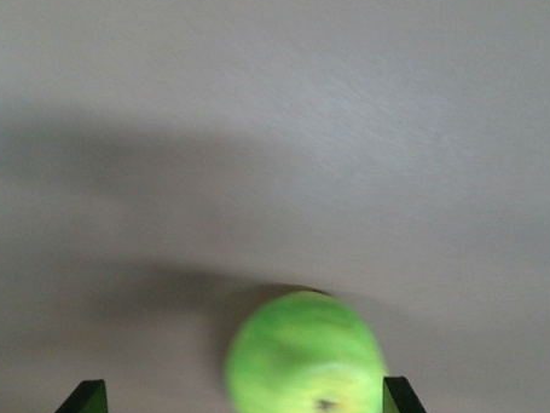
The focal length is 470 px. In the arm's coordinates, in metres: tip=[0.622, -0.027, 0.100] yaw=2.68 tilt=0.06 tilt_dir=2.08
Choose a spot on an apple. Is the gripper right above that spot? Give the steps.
Apple: pixel (306, 376)
Where the gripper would land: (245, 321)
Error right in the image ~ 0.026 m
Error up in the image ~ -0.014 m
Image right, in the arm's axes = (cos(yaw), sin(yaw)) = (cos(2.68), sin(2.68)) = (-0.895, 0.445)
Image up, in the arm's axes = (-sin(yaw), cos(yaw)) = (-0.445, -0.895)
Move = error right * image right + error up * image up = 0.026 * (-0.895, 0.445) + (-0.014) * (-0.445, -0.895) = (-0.017, 0.024) m
Goal = tip + move = (0.622, -0.027) + (-0.017, 0.024) = (0.605, -0.003) m
Distance to move = sqrt((-0.017)**2 + 0.024**2) = 0.029 m
Lined up (within 0.02 m)? 0.029 >= 0.02, so no
